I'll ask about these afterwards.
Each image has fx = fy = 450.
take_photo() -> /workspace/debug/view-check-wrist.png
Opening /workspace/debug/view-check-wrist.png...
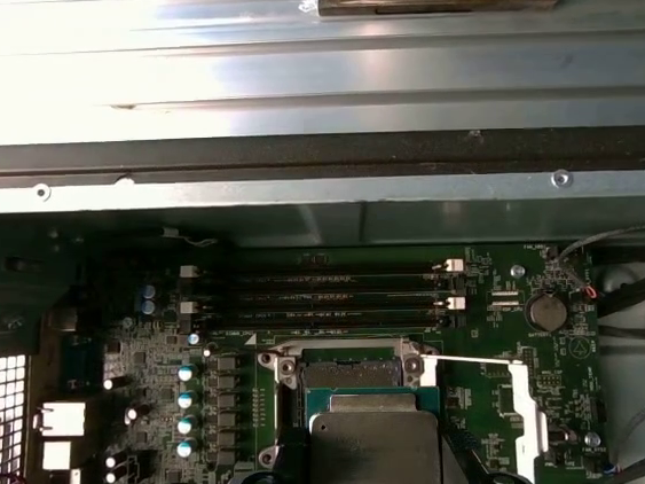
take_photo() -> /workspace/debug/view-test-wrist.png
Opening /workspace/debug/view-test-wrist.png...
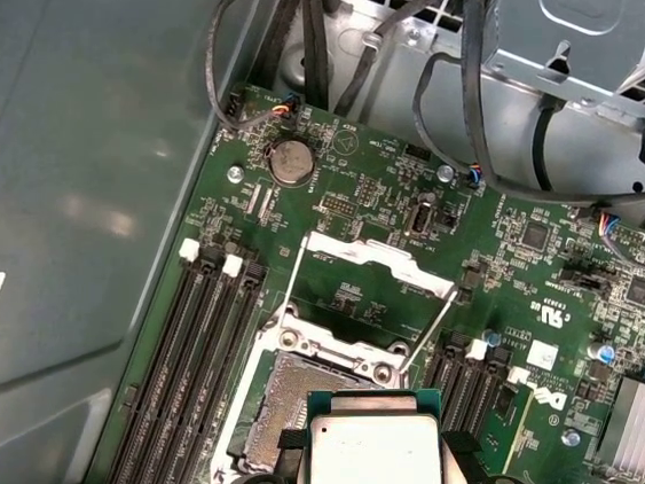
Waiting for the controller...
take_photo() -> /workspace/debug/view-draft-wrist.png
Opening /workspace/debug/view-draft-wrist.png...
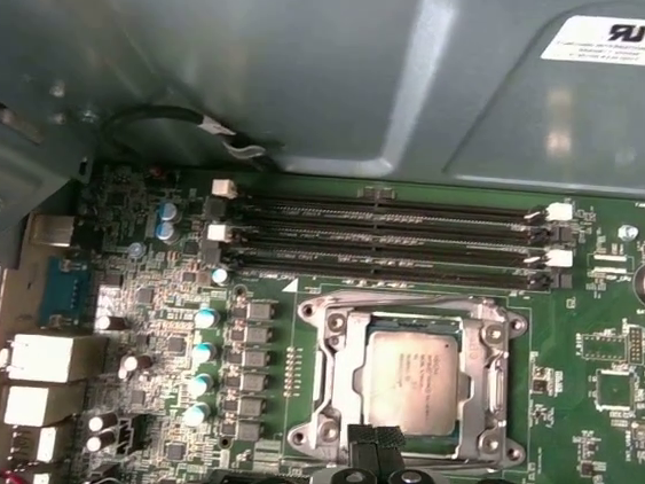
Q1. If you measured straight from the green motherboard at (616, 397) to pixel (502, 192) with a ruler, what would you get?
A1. Approx. 10.5 cm.

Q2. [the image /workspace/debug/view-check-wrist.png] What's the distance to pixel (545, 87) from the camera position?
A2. Approx. 28.9 cm.

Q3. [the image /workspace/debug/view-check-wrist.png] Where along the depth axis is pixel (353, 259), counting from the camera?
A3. Approx. 26.4 cm.

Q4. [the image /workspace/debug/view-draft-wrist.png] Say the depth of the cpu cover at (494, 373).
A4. Approx. 19.1 cm.

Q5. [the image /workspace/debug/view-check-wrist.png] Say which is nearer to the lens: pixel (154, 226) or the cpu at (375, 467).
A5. The cpu at (375, 467).

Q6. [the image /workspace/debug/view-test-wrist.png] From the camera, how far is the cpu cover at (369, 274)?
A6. Approx. 21.6 cm.

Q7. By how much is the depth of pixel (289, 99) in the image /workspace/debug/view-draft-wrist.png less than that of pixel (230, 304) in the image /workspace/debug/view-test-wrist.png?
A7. 5.6 cm.

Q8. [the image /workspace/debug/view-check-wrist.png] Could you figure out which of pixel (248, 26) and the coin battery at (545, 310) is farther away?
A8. Pixel (248, 26).

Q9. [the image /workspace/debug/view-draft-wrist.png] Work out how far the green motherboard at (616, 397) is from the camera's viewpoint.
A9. Approx. 19.4 cm.

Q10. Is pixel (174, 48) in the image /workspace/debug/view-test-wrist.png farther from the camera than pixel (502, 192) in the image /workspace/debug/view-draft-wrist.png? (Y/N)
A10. N.

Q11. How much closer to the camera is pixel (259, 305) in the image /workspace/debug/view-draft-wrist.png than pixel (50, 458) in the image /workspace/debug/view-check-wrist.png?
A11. 3.3 cm.

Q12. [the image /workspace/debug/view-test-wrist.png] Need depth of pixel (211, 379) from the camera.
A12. Approx. 21.3 cm.

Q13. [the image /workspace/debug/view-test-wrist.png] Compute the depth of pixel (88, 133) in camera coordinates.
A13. Approx. 13.0 cm.

